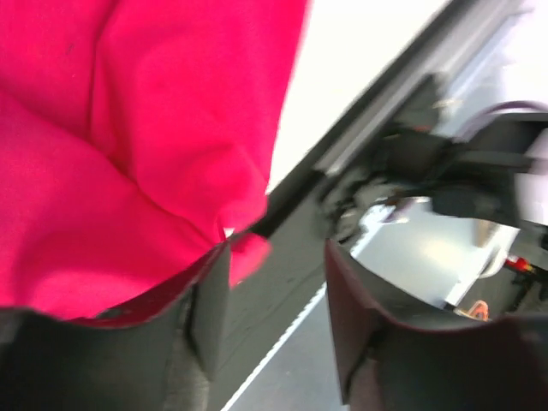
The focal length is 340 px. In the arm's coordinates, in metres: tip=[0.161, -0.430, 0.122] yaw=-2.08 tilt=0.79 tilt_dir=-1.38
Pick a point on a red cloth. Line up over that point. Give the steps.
Red cloth: pixel (128, 155)
Spot straight below the gripper: (186, 190)
Error right in the image: about -0.029 m
Error up in the image: about 0.026 m
Image right, in the arm's axes = (cos(yaw), sin(yaw)) = (cos(-2.08), sin(-2.08)) = (-0.487, -0.873)
Image up, in the arm's axes = (-sin(yaw), cos(yaw)) = (0.873, -0.487)
Move = error right * image right + error up * image up = -0.029 * (-0.487, -0.873) + 0.026 * (0.873, -0.487) = (0.037, 0.013) m
Goal = tip + move = (0.161, -0.430) + (0.037, 0.013) = (0.198, -0.417) m
Length of the move = sqrt(0.037^2 + 0.013^2) = 0.039 m
Already lined up (within 0.02 m)? 0.039 >= 0.02, so no
